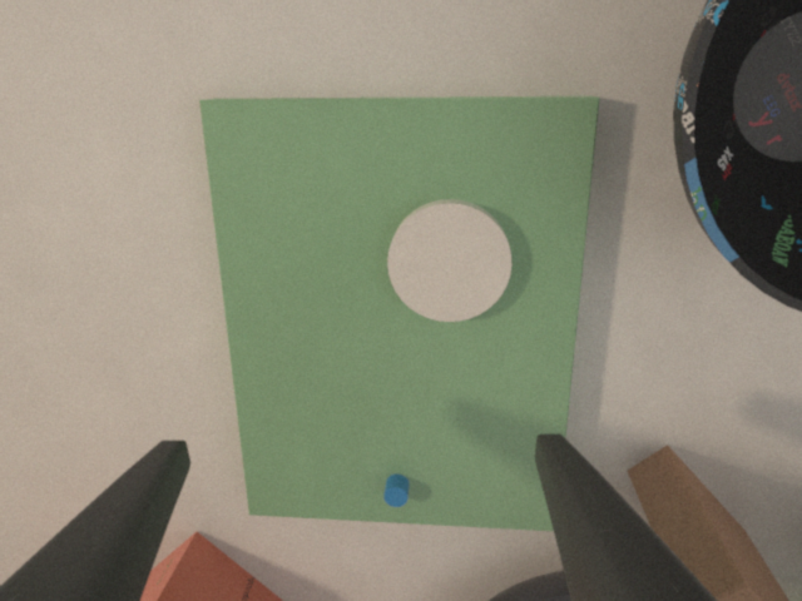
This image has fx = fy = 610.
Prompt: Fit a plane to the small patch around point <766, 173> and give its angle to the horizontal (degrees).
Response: 46 deg.

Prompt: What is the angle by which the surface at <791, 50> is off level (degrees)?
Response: 0 deg.

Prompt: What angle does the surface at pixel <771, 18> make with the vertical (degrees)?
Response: 44 deg.

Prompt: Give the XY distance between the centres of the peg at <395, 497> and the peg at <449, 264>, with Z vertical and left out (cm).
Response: 8 centimetres.

